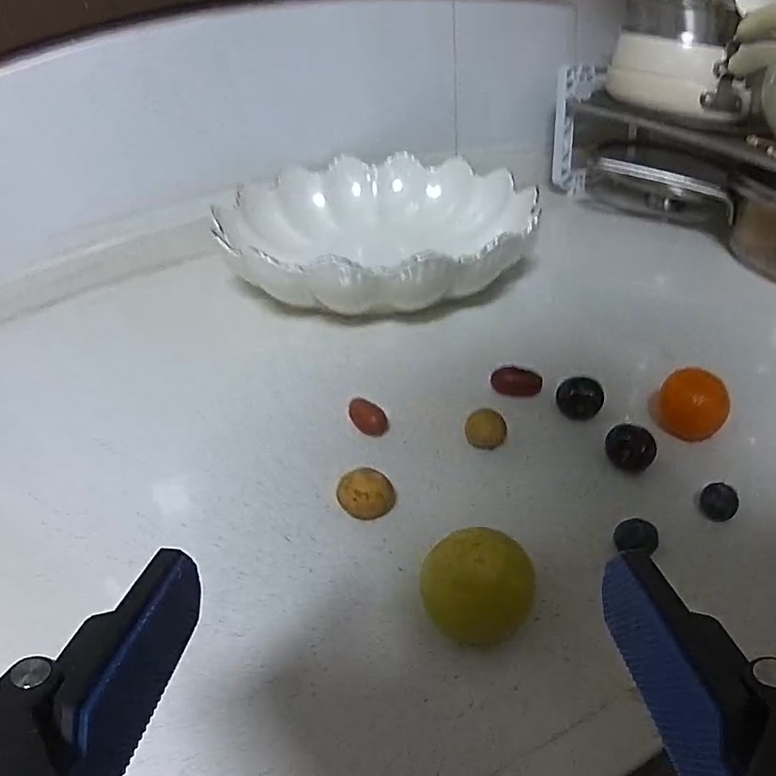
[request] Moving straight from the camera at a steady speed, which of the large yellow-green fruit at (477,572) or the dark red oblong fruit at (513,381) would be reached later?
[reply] the dark red oblong fruit
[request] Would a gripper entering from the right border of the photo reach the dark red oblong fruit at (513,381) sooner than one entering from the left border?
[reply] yes
